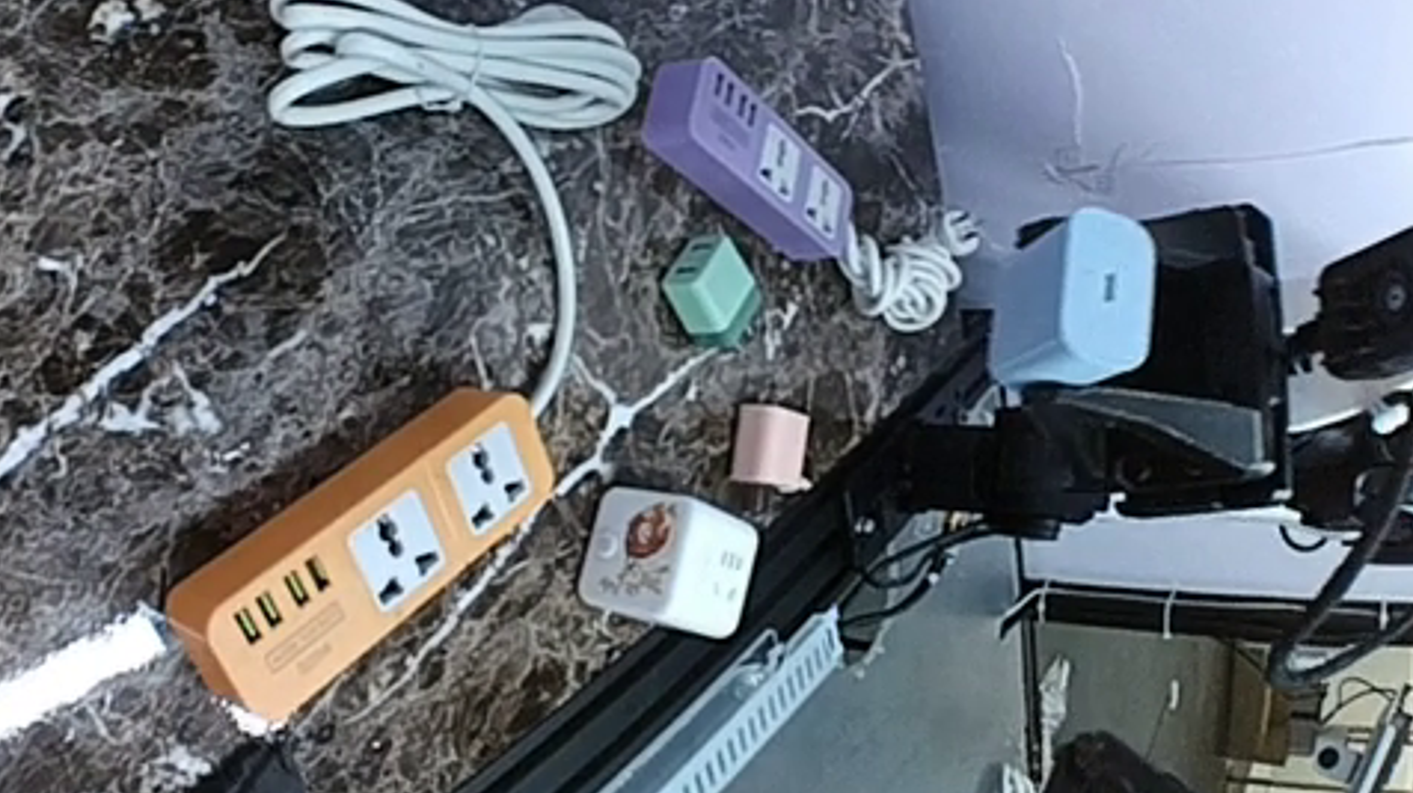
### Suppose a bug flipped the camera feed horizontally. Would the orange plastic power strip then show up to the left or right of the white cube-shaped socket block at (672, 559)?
right

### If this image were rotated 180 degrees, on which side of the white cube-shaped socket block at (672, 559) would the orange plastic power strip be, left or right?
right

